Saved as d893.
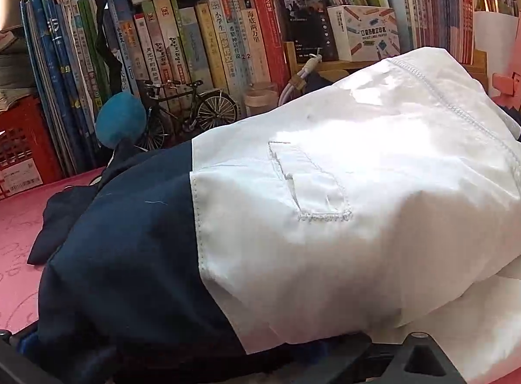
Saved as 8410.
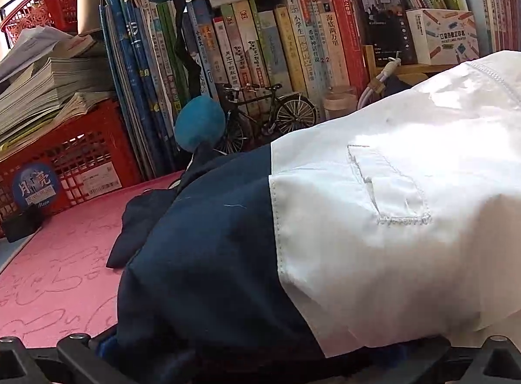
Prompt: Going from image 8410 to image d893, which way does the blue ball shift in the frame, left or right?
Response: Left

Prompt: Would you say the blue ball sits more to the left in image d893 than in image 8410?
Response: Yes

